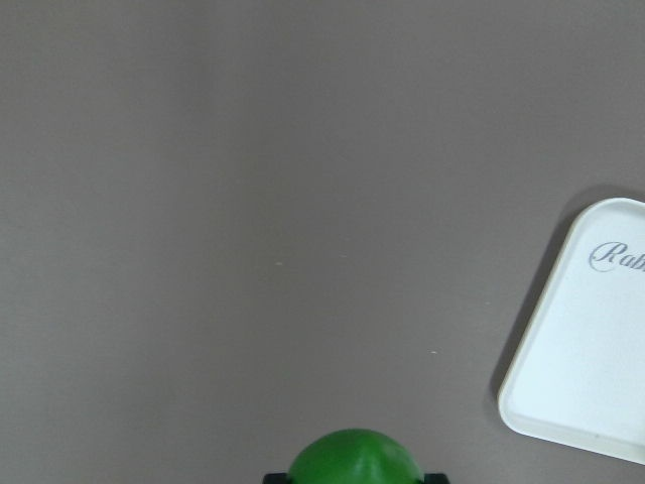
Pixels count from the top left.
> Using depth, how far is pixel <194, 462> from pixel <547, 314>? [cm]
35.2 cm
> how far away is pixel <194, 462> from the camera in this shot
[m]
0.448 m
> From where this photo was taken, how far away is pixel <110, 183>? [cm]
37.9 cm
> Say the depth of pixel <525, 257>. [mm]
390 mm
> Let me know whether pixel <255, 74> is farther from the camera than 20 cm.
yes
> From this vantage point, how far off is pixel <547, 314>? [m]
0.401 m
